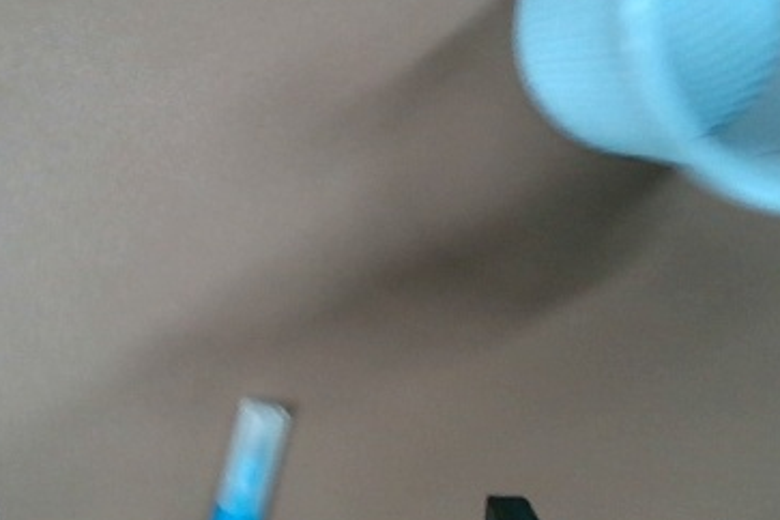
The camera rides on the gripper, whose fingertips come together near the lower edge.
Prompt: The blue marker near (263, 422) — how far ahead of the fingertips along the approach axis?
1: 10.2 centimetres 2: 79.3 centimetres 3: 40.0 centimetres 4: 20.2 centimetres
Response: 1: 10.2 centimetres

